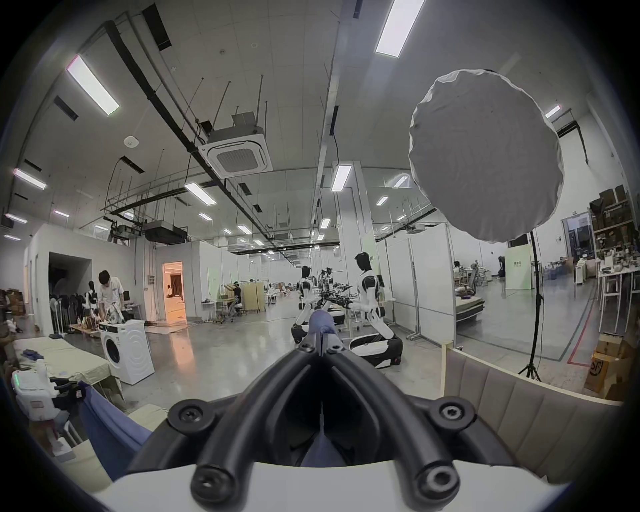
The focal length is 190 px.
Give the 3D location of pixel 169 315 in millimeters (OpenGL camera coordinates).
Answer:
(-6095, -2388, -5906)

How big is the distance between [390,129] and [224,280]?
8.482m

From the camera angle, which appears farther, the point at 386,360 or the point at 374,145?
the point at 374,145

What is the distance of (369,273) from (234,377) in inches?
96.27

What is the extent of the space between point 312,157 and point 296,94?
260.1cm

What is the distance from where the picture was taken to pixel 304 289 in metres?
3.749

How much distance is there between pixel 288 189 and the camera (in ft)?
24.231

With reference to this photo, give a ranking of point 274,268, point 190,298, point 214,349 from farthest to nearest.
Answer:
1. point 274,268
2. point 190,298
3. point 214,349

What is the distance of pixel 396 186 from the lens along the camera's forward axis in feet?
23.782

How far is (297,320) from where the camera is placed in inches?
148.94

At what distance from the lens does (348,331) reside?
4140 mm

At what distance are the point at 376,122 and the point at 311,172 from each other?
3.126 metres

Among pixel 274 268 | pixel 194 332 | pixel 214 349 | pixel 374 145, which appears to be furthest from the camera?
pixel 274 268

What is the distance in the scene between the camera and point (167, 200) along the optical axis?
6.030 metres

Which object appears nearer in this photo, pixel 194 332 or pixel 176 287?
pixel 194 332

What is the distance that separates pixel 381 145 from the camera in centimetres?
534.5

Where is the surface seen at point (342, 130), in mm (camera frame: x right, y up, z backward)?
(645, 3594, -4623)

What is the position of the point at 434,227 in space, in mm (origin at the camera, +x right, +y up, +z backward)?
(1621, 403, -2347)

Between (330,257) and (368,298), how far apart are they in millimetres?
6103

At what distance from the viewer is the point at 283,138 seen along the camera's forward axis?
190.08 inches

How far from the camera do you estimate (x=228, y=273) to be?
25.188 feet

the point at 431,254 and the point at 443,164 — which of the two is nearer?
the point at 443,164

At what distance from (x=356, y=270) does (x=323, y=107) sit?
481.8 centimetres
